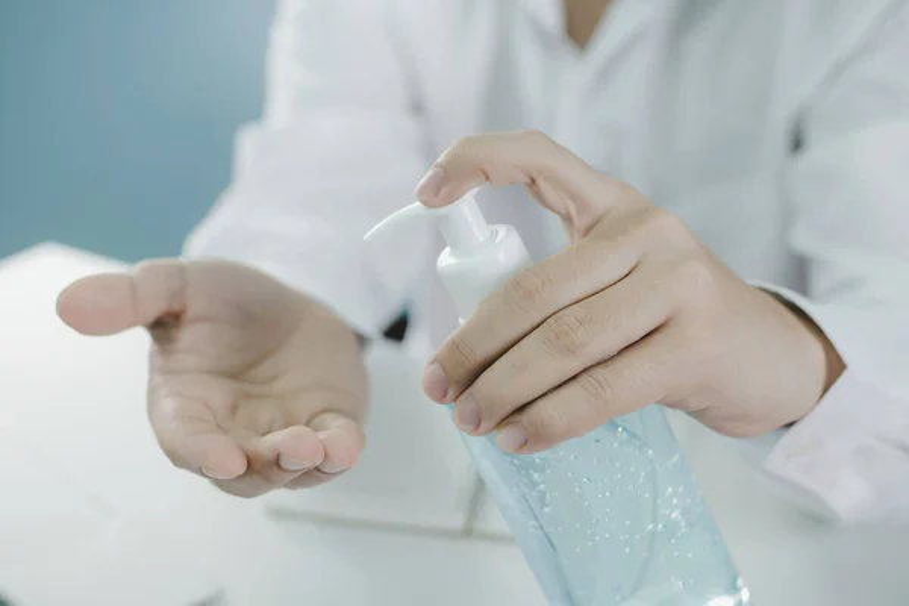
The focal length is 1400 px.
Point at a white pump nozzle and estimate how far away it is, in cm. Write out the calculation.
Pixel: (467, 250)
Edges: (403, 208), (508, 278)
Span in the image = sqrt((508 - 403)^2 + (278 - 208)^2) = 126 px
Actual span: about 4.0 cm
Distance = focal length * actual span / span in the image = 1400 * 4.0 / 126 = 44.4 cm
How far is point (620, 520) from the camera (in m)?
0.49
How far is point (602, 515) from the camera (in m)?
0.49
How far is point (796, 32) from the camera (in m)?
0.66
